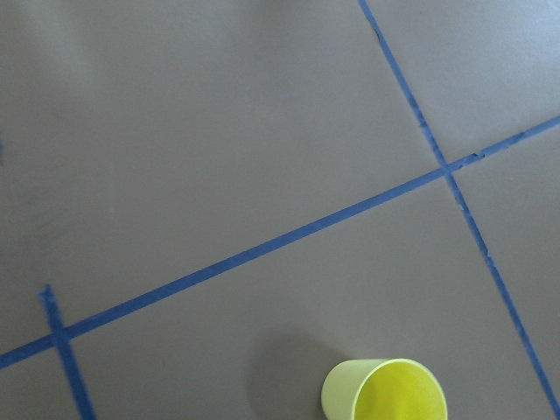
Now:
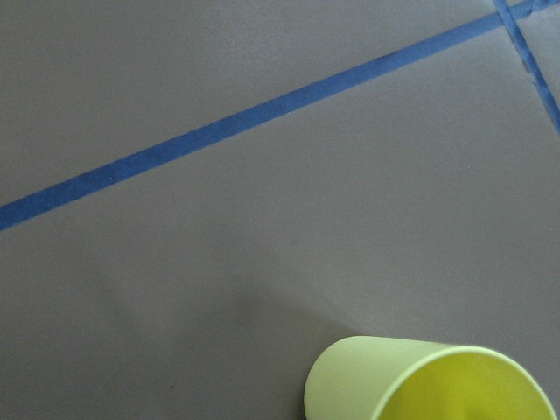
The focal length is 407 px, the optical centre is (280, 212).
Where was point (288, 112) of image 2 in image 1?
[317, 230]
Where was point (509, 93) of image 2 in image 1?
[446, 217]
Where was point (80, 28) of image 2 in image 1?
[211, 186]
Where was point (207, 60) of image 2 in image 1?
[275, 202]
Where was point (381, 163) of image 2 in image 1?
[369, 260]
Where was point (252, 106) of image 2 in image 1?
[298, 227]
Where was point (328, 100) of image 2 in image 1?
[340, 223]
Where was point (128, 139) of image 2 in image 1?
[234, 247]
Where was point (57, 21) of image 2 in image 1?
[199, 182]
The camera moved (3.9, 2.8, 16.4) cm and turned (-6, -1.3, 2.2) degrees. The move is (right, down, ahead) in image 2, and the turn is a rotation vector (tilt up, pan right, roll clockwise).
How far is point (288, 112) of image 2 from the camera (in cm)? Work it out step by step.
Match in image 1: (317, 230)
Lens distortion: small
Corrected for the turn = (317, 230) rotated by (6, 1.3, -2.2) degrees = (326, 186)
Parallax in y = 186 − 112 = 74 px
Pixels from centre = 186 − 212 = -26 px
Depth = (focal length × move down − pixels from centre × move ahead) ÷ parallax = (407 × 2.8 − (-26) × 16.4) ÷ 74 = (1139.6 − (-426.4)) ÷ 74 = 1566 ÷ 74 = 21.2 cm
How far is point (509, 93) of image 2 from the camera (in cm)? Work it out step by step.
Match in image 1: (446, 217)
Lens distortion: small
Corrected for the turn = (446, 217) rotated by (6, 1.3, -2.2) degrees = (457, 167)
Parallax in y = 167 − 93 = 74 px
Pixels from centre = 167 − 212 = -45 px
Depth = (focal length × move down − pixels from centre × move ahead) ÷ parallax = (407 × 2.8 − (-45) × 16.4) ÷ 74 = (1139.6 − (-738)) ÷ 74 = 1877.6 ÷ 74 = 25.4 cm
